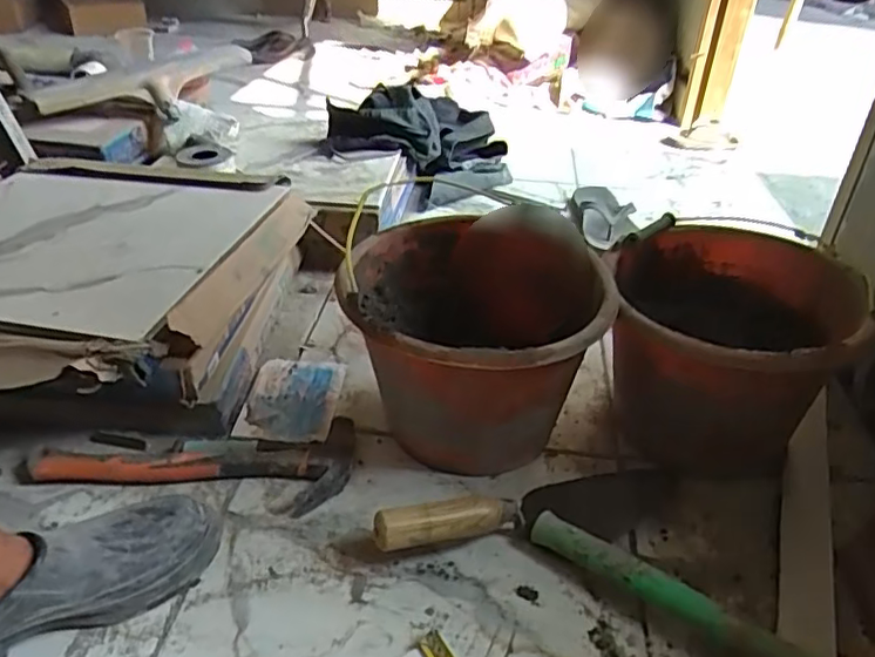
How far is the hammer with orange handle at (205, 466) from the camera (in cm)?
71.1
